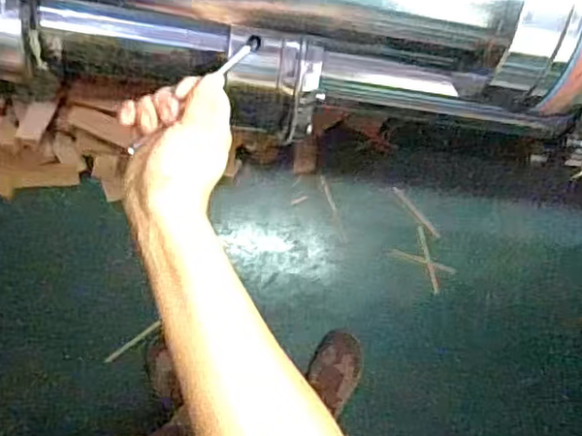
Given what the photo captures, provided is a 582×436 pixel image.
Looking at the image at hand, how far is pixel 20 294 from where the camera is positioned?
52.46 inches

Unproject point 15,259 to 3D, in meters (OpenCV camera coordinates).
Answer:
(-0.555, 0.085, 1.313)

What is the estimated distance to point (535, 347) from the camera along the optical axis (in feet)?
4.360

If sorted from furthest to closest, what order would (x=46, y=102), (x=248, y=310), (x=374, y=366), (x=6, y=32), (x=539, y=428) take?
(x=539, y=428)
(x=374, y=366)
(x=46, y=102)
(x=6, y=32)
(x=248, y=310)

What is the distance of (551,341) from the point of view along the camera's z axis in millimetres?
1305

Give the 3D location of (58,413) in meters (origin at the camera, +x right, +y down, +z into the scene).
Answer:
(-0.465, 0.392, 1.278)

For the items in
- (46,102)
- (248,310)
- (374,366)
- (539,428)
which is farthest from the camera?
(539,428)

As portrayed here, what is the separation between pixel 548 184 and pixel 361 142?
0.372 meters

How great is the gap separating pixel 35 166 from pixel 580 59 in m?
1.119

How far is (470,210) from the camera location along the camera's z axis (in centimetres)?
131.7

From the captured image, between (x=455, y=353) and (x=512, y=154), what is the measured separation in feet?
1.441

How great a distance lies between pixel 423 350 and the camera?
138.0cm

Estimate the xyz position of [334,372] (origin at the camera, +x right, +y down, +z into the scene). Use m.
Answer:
(0.085, 0.306, 1.253)

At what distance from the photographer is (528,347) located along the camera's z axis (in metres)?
1.333

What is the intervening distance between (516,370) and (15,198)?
1.090 metres

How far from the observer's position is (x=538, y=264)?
1271mm

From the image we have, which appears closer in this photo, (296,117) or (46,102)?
(296,117)

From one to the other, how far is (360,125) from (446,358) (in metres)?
0.533

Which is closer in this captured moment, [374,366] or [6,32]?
[6,32]

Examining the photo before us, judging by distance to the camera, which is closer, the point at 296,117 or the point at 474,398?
the point at 296,117

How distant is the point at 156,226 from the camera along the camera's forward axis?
1.400ft

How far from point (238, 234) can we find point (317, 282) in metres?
0.193

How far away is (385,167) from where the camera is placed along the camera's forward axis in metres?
1.332
